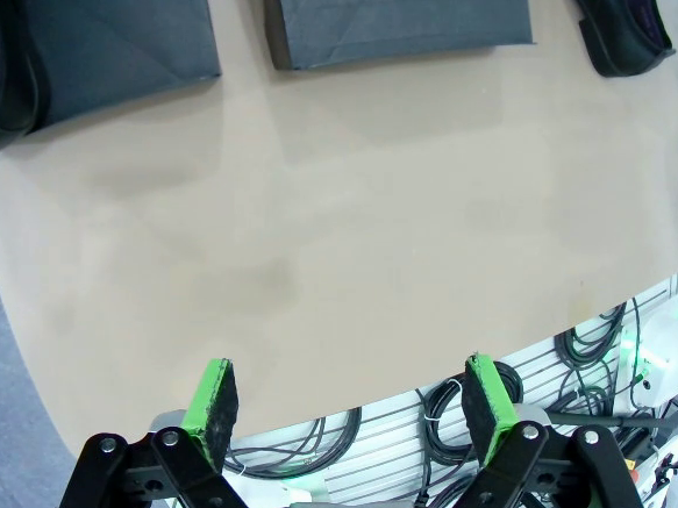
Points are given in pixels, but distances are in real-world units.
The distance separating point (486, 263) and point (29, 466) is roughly 176.7 cm.
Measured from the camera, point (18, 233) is 29.8 cm away.
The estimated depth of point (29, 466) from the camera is 116.8 cm.
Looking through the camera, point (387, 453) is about 58.5 cm away.
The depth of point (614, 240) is 44.1 cm.
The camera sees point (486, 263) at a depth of 40.1 cm.
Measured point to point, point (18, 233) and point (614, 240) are 64.3 cm apart.
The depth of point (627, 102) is 41.3 cm.
